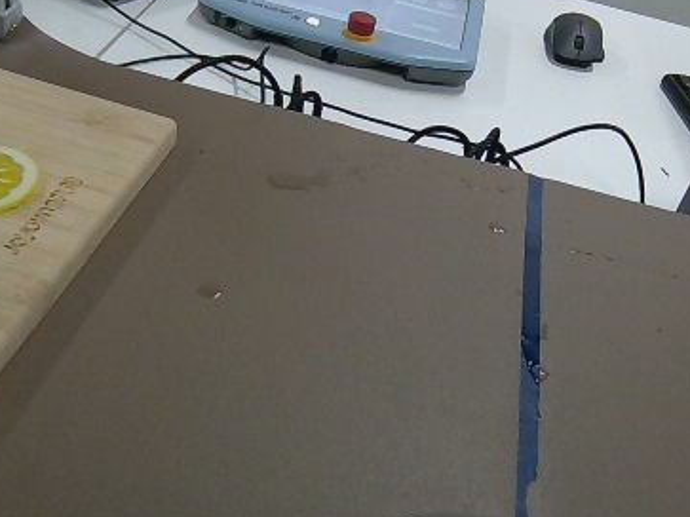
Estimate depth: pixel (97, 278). about 0.443 metres
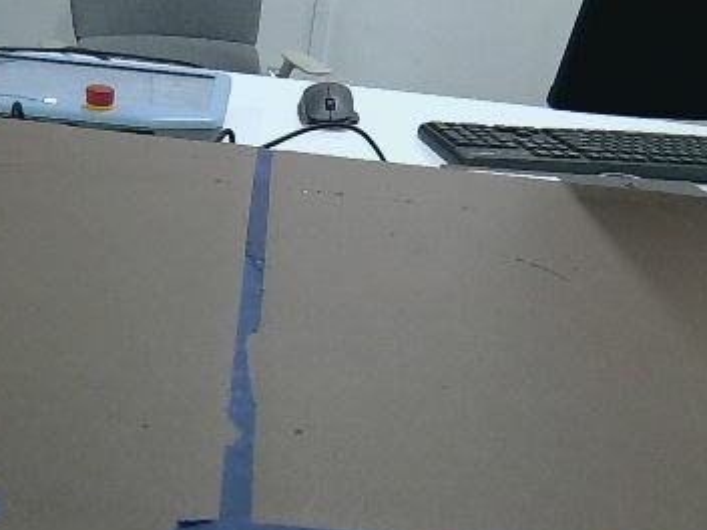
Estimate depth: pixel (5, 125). about 0.602 metres
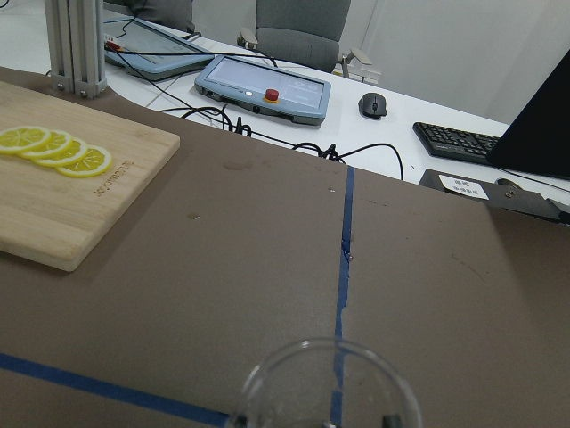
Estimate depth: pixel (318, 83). about 1.039 metres
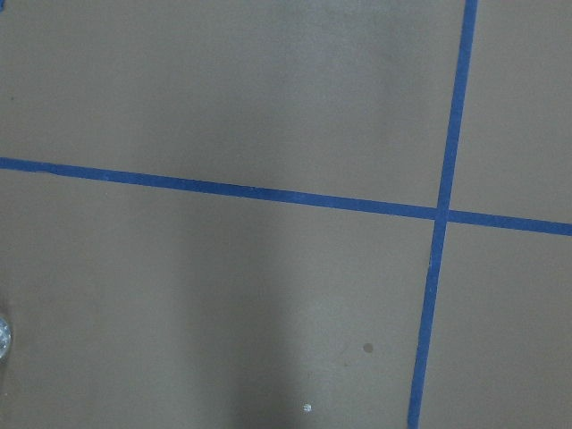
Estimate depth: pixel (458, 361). about 0.351 metres
